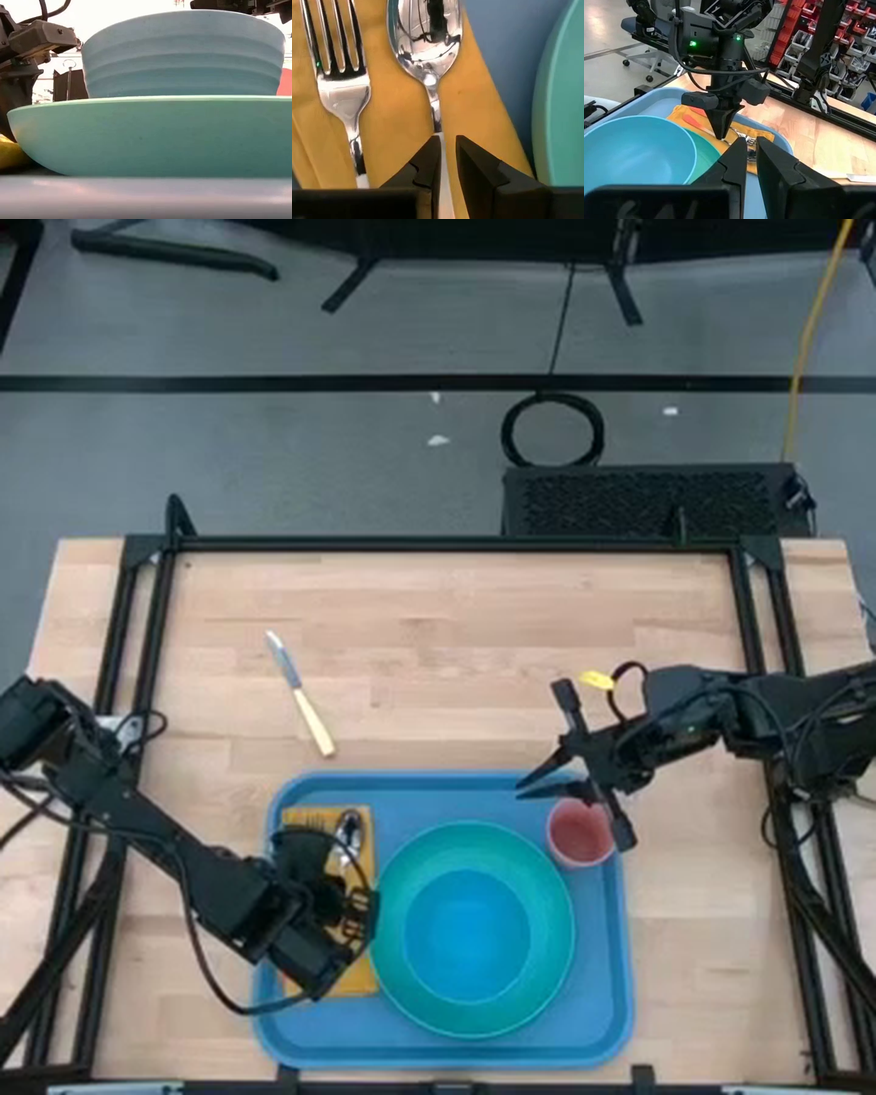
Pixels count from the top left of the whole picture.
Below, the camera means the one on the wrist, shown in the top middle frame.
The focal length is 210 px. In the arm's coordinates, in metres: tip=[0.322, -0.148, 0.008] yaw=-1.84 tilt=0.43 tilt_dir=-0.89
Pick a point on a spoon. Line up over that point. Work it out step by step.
Spoon: at (426, 33)
Going straight down, the gripper lands at: (440, 139)
Error right in the image ≈ -0.009 m
Error up in the image ≈ 0.059 m
Image right, in the arm's axes = (cos(yaw), sin(yaw)) = (cos(-1.84), sin(-1.84)) = (-0.266, -0.964)
Image up, in the arm's axes = (-sin(yaw), cos(yaw)) = (0.964, -0.266)
Move = error right · image right + error up · image up = -0.009 · (-0.266, -0.964) + 0.059 · (0.964, -0.266) = (0.059, -0.007) m
Target = tip + move = (0.322, -0.148) + (0.059, -0.007) = (0.381, -0.155) m
Length of the move = √(0.059² + (-0.007)²) = 0.059 m
Lined up before moving (within 0.02 m)? 0.059 ≥ 0.02, so no
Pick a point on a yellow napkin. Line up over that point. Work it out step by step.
Yellow napkin: at (393, 116)
Going straight down, the gripper lands at: (440, 139)
Error right in the image ≈ -0.026 m
Error up in the image ≈ 0.012 m
Image right, in the arm's axes = (cos(yaw), sin(yaw)) = (cos(-1.84), sin(-1.84)) = (-0.266, -0.964)
Image up, in the arm's axes = (-sin(yaw), cos(yaw)) = (0.964, -0.266)
Move = error right · image right + error up · image up = -0.026 · (-0.266, -0.964) + 0.012 · (0.964, -0.266) = (0.018, 0.022) m
Target = tip + move = (0.322, -0.148) + (0.018, 0.022) = (0.340, -0.126) m
Length of the move = √(0.018² + 0.022²) = 0.028 m
Lined up before moving (within 0.02 m)? 0.028 ≥ 0.02, so no
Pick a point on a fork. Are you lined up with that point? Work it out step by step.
Fork: at (338, 72)
Going straight down, the gripper lands at: (440, 139)
Error right in the image ≈ -0.054 m
Error up in the image ≈ 0.036 m
Image right, in the arm's axes = (cos(yaw), sin(yaw)) = (cos(-1.84), sin(-1.84)) = (-0.266, -0.964)
Image up, in the arm's axes = (-sin(yaw), cos(yaw)) = (0.964, -0.266)
Move = error right · image right + error up · image up = -0.054 · (-0.266, -0.964) + 0.036 · (0.964, -0.266) = (0.049, 0.042) m
Target = tip + move = (0.322, -0.148) + (0.049, 0.042) = (0.371, -0.106) m
Length of the move = √(0.049² + 0.042²) = 0.065 m
Lined up (within 0.02 m)? 0.065 ≥ 0.02, so no
